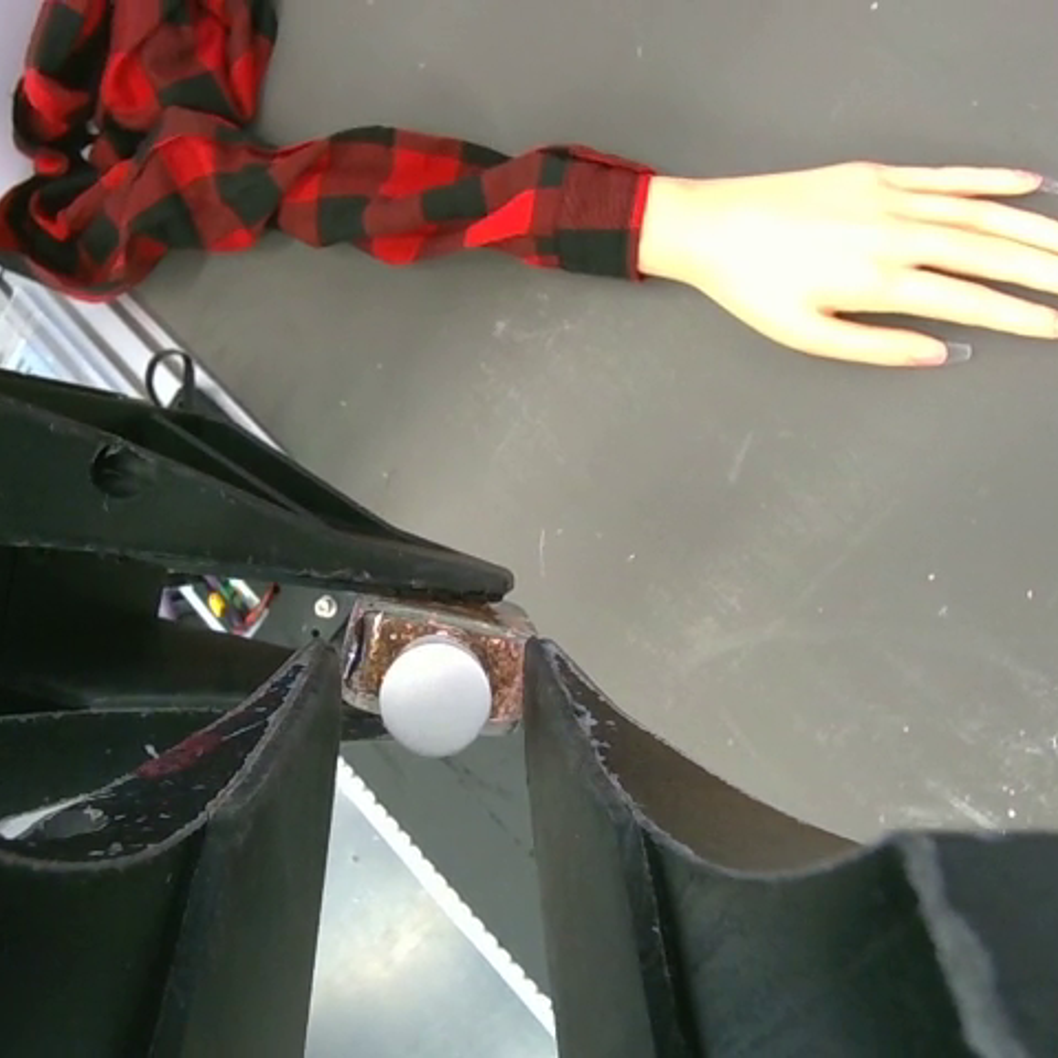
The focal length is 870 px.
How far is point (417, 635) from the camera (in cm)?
15.1
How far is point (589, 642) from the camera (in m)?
0.47
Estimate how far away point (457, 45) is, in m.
0.50
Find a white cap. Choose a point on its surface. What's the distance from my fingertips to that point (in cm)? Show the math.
Where the fingertips would meet: at (432, 653), depth ≈ 14.9 cm
White cap: at (437, 693), depth ≈ 14.1 cm
Ahead = object depth - fingertip depth = 14.1 - 14.9 = -0.8 cm
Right of the fingertips ≈ 0.1 cm
Down from the fingertips ≈ 0.5 cm
Straight-line distance = √(ahead² + right² + down²) = √((-0.8)² + 0.1² + 0.5²) = 0.9 cm
